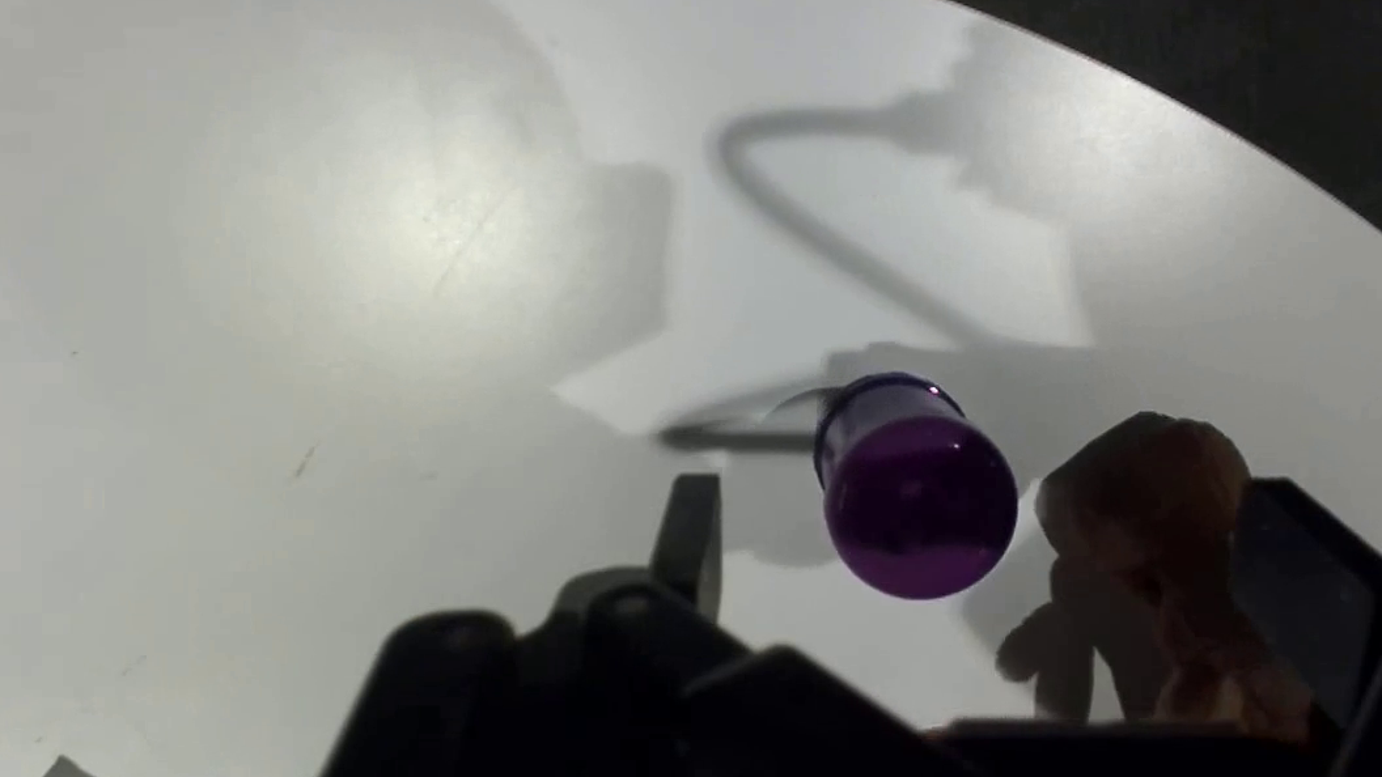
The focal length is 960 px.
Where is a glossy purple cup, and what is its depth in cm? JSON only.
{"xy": [915, 472], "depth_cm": 21.6}
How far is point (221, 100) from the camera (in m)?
0.251
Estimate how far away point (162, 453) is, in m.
0.273
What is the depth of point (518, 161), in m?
0.256
